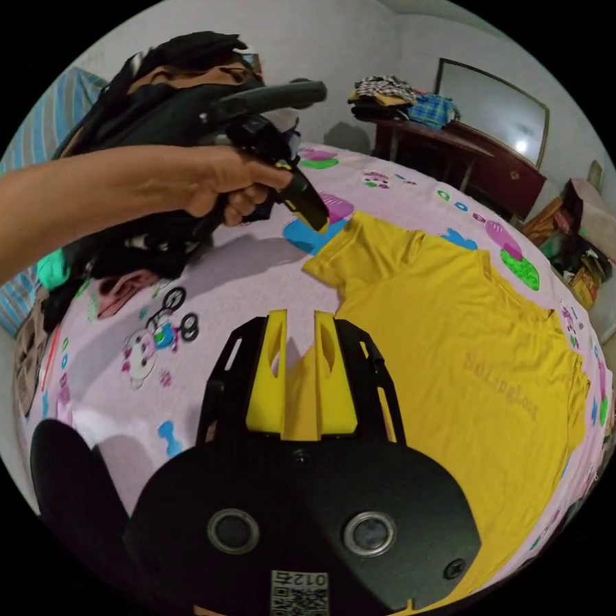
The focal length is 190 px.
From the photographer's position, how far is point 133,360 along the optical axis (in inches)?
9.51

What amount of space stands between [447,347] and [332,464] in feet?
0.86

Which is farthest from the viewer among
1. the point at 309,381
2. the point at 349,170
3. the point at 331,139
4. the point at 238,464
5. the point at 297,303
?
the point at 331,139

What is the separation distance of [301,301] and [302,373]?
4.17 inches

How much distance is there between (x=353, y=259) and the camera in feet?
1.04

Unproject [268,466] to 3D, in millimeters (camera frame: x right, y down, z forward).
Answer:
(-10, 43, 41)

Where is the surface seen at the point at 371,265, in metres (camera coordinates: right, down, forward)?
(0.105, -0.070, 0.305)

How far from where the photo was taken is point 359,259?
12.37 inches

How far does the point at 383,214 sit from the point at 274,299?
0.32m

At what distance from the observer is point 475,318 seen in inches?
9.56

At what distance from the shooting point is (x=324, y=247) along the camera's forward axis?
34.3 cm

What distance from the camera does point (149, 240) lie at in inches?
9.66

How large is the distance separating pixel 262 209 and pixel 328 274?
23.5 cm

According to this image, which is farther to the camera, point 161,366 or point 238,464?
point 161,366

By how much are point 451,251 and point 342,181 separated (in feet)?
1.20

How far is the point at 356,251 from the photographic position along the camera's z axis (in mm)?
324

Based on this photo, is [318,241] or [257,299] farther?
[318,241]

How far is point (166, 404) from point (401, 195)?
680 millimetres

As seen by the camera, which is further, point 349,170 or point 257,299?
point 349,170

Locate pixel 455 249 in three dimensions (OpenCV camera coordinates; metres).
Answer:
(0.303, -0.121, 0.319)

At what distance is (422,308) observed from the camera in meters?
0.26

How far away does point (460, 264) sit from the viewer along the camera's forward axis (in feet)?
0.98

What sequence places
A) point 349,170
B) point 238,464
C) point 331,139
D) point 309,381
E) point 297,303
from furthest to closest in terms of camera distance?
point 331,139 → point 349,170 → point 297,303 → point 309,381 → point 238,464
